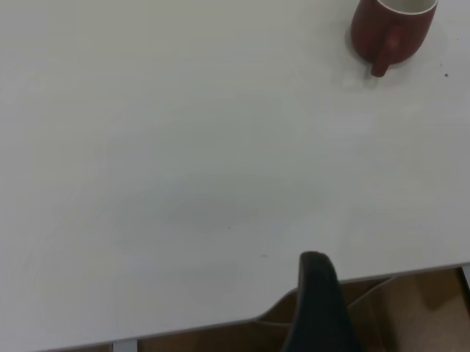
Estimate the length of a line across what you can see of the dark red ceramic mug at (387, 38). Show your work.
Actual size ≈ 8.7 cm
Edge pixels: (351, 38), (424, 38)
Size in the image = 424 - 351 = 73 px
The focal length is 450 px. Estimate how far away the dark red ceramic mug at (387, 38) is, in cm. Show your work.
Distance from the camera = focal length × actual size / size in the image = 450 × 8.7 / 73 = 53.6 cm
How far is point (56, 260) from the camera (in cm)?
46.1
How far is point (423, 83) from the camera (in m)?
0.568
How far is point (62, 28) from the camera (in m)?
0.593
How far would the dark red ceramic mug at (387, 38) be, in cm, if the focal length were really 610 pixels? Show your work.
Distance from the camera = focal length × actual size / size in the image = 610 × 8.7 / 73 = 72.7 cm
